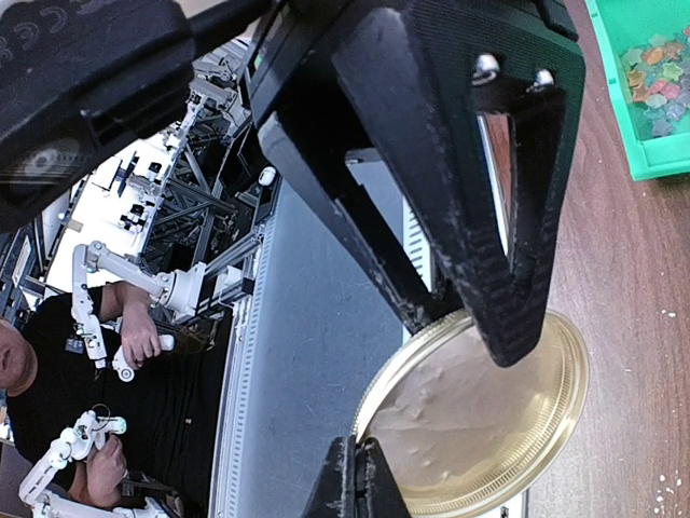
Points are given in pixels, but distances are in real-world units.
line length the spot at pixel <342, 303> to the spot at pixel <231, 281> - 40 centimetres
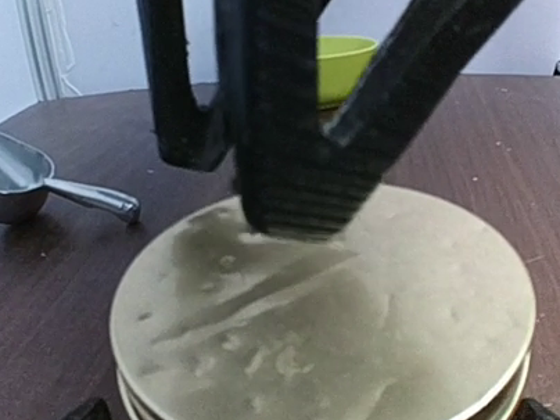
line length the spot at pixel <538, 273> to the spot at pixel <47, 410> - 20 centimetres
